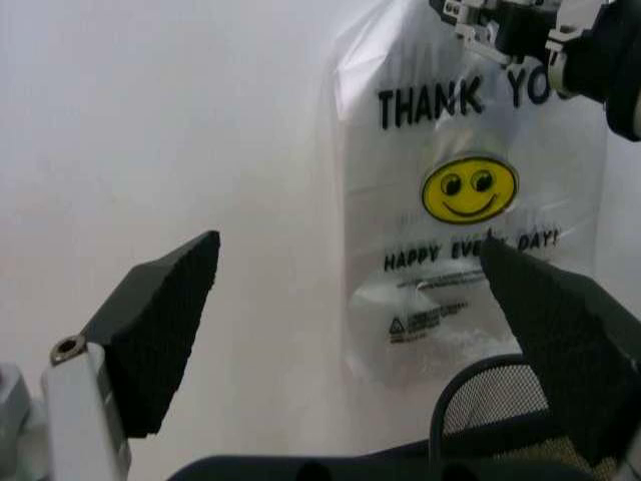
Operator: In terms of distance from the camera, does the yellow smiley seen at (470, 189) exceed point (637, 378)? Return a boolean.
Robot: true
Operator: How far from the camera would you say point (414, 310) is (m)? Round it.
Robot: 0.40 meters
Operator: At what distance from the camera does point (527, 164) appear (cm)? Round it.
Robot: 38 centimeters
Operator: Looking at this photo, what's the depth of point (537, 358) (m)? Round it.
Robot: 0.09 meters
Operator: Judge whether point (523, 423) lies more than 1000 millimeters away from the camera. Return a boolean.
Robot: false
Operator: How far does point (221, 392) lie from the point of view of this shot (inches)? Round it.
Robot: 17 inches
